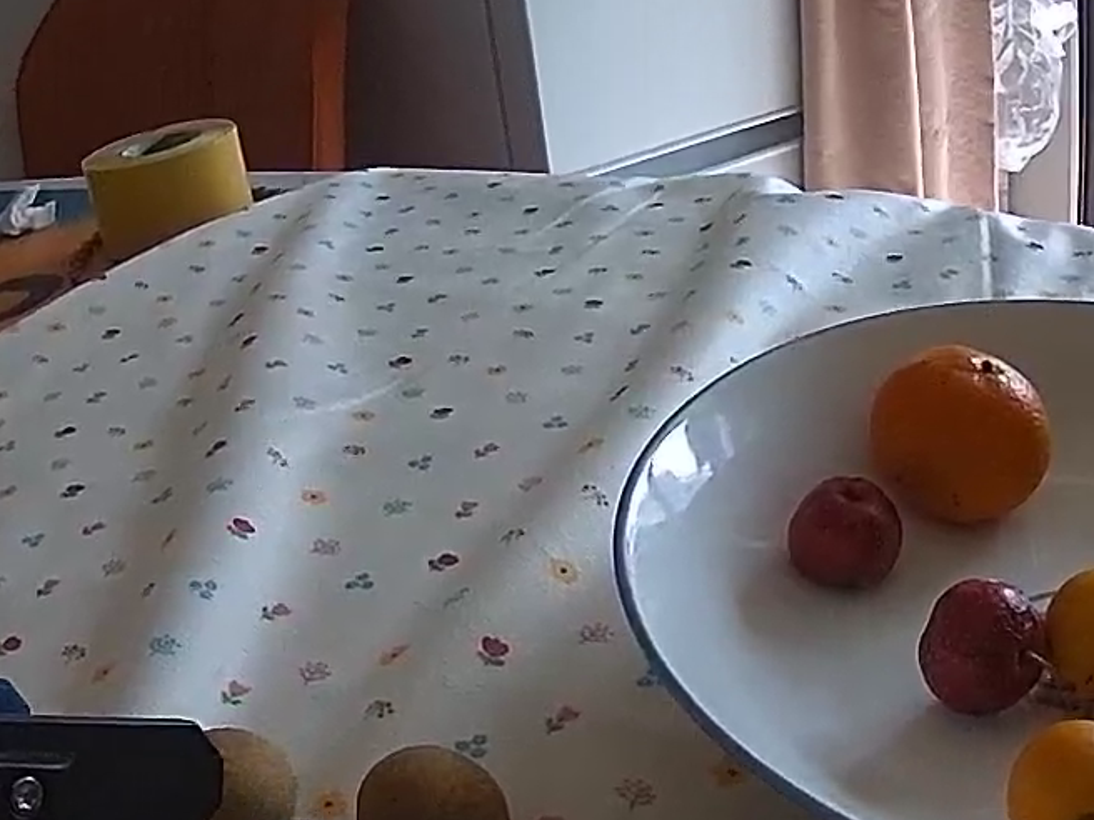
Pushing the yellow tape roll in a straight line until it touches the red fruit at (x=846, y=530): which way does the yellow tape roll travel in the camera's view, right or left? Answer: right
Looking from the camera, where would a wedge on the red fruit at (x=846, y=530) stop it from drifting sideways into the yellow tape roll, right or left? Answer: left
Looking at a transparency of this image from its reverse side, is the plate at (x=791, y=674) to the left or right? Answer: left
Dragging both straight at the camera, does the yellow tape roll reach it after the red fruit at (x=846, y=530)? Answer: yes
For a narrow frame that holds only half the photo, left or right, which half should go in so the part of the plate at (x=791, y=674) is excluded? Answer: left
